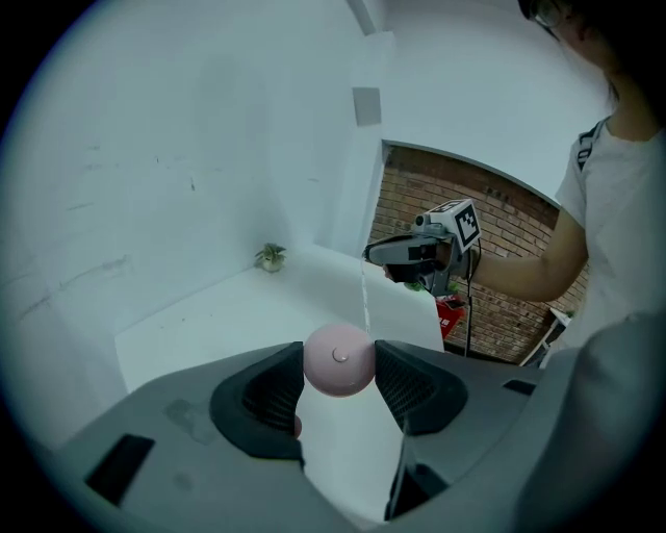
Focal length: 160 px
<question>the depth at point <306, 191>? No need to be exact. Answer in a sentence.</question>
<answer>The picture puts point <306, 191> at a depth of 61 cm.</answer>
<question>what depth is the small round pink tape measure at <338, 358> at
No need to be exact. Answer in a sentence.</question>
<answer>The distance between the lens and the small round pink tape measure at <338, 358> is 9 cm.</answer>
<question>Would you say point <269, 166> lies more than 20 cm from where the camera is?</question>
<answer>Yep</answer>
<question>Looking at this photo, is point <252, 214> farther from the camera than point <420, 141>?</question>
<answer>Nope</answer>
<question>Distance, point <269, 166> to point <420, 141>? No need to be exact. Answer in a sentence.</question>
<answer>The distance separating point <269, 166> and point <420, 141> is roughly 87 cm.</answer>
